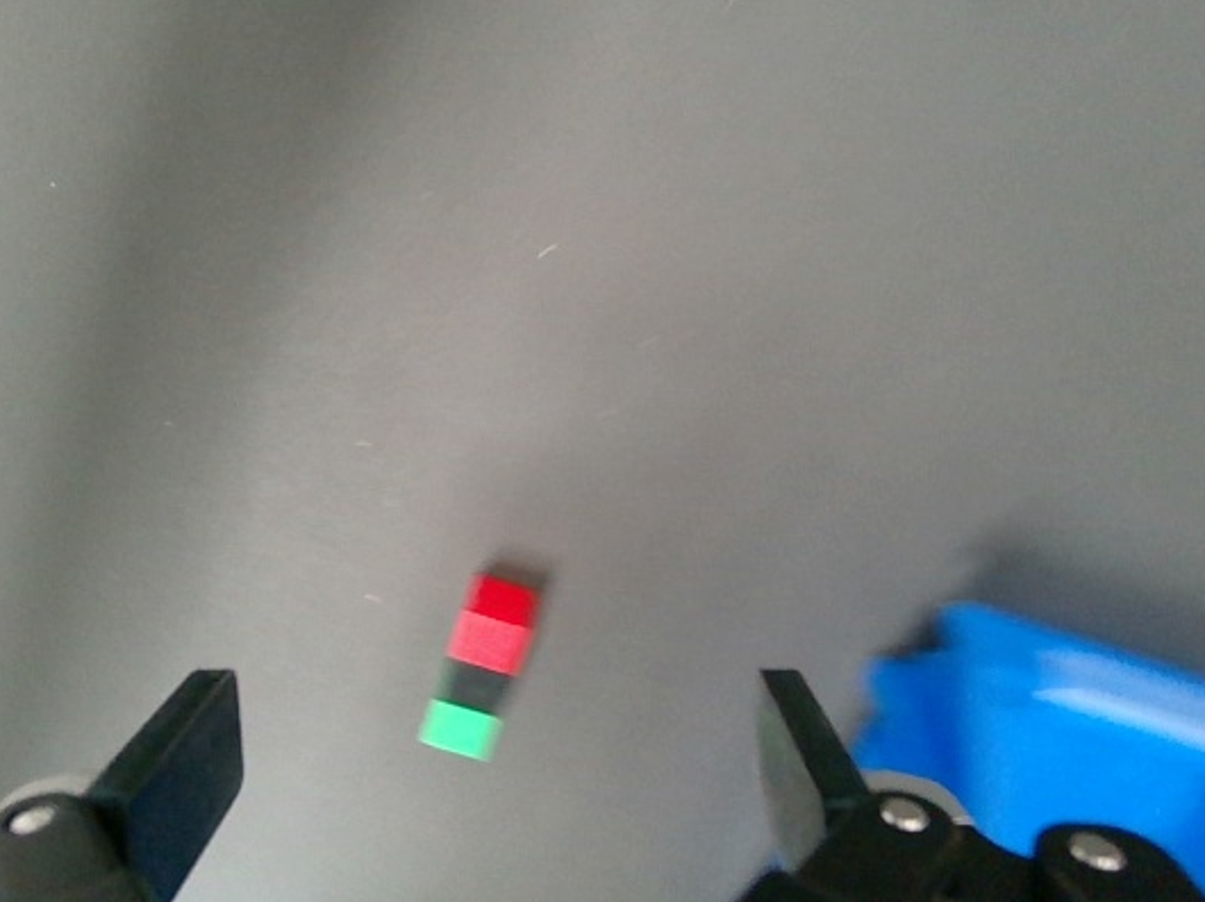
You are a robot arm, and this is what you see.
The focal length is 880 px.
<question>How wide is the red cube near (499, 614), for grasping purposes?</question>
<answer>4.0 cm.</answer>
<question>From the camera, how far is the red cube near (499, 614)?</question>
<answer>48.6 cm.</answer>
